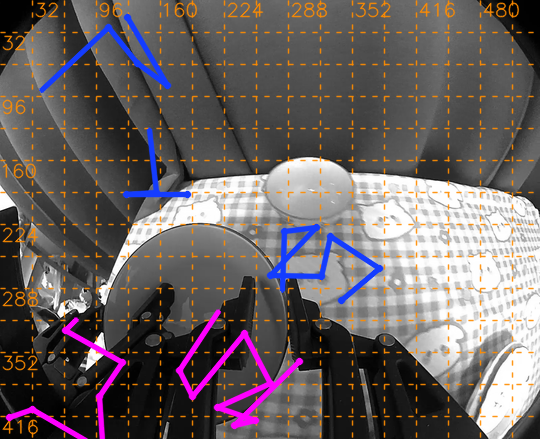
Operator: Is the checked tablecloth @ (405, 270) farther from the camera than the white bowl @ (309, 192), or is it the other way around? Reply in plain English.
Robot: The more distant is the white bowl.
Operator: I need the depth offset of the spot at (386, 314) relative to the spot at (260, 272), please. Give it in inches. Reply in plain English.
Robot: by 3.9 in
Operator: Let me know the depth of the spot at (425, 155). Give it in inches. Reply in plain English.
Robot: Estimated at 11.7 in.
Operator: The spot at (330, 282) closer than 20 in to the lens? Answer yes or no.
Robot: Yes.
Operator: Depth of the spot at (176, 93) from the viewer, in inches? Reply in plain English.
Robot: Depth: 9.3 in.
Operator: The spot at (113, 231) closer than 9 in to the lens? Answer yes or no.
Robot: No.
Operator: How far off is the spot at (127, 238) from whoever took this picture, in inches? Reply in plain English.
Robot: Close to 14.1 in.
